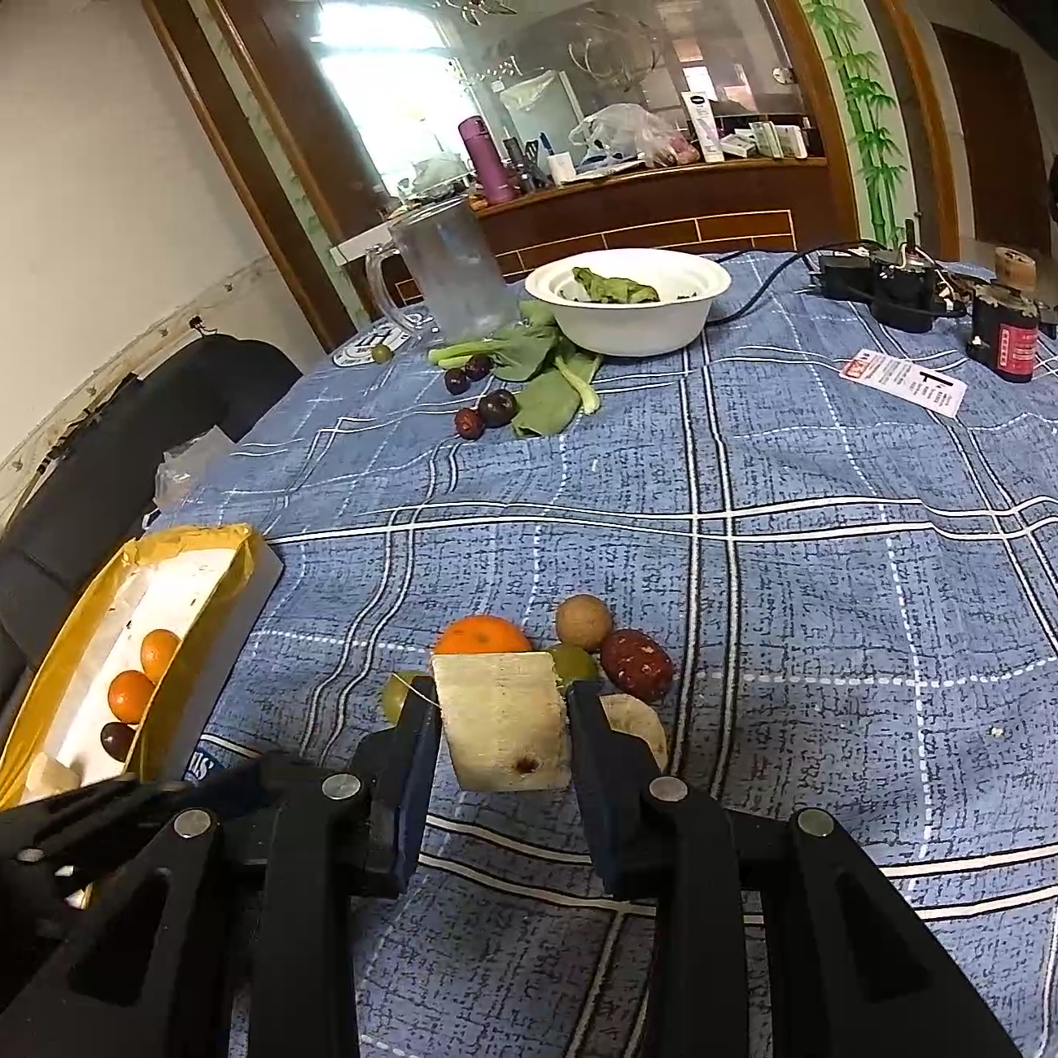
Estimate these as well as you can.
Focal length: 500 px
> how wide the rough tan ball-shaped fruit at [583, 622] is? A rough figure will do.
2cm
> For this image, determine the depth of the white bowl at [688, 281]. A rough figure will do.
33cm
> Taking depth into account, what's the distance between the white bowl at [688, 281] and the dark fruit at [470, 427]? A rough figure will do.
21cm
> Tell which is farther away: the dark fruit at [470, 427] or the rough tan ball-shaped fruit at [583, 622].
The dark fruit
